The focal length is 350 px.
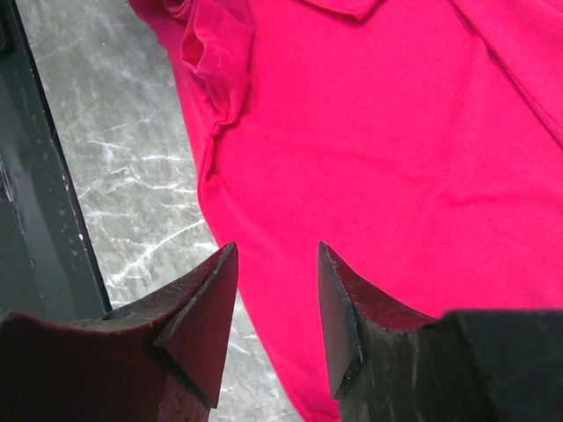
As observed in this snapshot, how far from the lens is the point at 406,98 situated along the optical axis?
277 millimetres

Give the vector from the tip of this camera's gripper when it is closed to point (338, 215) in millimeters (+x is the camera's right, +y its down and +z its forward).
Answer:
(46, -13, 137)

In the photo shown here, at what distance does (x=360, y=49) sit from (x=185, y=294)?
0.265 metres

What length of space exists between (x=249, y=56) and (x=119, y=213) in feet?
0.631

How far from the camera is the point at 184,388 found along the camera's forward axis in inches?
3.05

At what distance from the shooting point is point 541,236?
25.5cm

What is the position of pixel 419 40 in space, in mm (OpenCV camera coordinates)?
(105, -137, 277)

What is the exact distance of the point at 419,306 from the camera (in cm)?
27.0

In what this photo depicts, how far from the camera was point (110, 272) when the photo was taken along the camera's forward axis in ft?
1.097

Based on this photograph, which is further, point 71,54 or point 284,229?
point 71,54

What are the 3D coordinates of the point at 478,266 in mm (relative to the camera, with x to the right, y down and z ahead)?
(145, 44, 262)

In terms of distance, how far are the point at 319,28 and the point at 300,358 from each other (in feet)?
0.917

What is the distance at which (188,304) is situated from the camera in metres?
0.083

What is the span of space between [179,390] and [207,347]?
0.022 m

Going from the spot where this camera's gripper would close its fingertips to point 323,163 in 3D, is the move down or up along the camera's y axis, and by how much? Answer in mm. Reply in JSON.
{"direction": "up", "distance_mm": 57}

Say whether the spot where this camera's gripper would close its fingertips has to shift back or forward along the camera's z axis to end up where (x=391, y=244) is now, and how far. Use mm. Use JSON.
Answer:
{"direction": "forward", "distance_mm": 126}

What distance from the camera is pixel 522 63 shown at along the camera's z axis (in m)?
0.253

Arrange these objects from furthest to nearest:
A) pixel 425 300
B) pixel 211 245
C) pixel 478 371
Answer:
pixel 211 245 > pixel 425 300 > pixel 478 371

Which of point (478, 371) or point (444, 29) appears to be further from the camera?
point (444, 29)

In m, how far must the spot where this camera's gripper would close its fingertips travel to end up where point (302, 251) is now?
0.144

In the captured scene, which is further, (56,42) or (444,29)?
(56,42)

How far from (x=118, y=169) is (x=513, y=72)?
34.9cm

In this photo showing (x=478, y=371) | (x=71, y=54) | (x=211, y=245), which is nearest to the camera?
(x=478, y=371)

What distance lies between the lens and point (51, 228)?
346 mm

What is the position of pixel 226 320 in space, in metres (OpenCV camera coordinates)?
(-0.022, 0.039, 0.122)

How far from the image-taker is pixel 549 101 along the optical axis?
0.820ft

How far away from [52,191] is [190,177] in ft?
0.501
